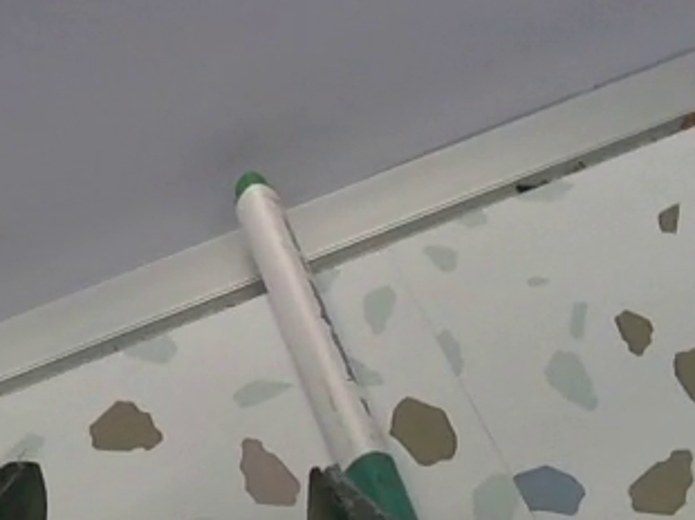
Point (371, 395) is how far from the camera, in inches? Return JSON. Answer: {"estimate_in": 9.0}
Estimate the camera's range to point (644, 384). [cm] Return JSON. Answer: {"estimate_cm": 22.6}
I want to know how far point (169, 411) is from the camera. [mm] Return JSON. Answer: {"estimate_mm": 227}
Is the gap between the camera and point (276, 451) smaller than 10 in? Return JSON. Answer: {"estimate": true}
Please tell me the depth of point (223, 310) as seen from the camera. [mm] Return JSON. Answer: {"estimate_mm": 246}
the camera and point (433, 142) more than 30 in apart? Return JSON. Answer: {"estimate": false}
